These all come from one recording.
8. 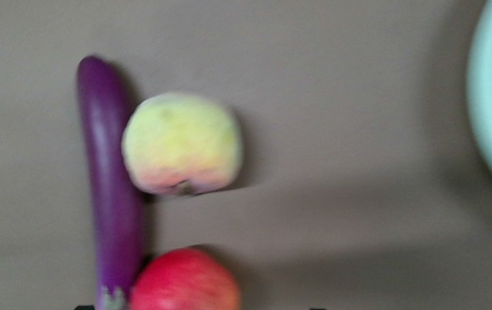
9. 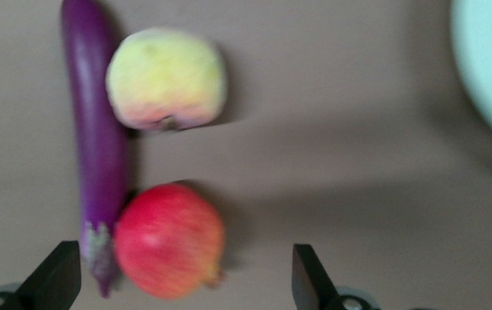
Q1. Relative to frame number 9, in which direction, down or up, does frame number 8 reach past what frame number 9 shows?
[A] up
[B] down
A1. A

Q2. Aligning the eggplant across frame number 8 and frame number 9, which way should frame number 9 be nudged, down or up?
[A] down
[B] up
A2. A

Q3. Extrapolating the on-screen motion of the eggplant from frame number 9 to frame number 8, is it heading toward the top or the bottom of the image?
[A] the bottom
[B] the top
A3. A

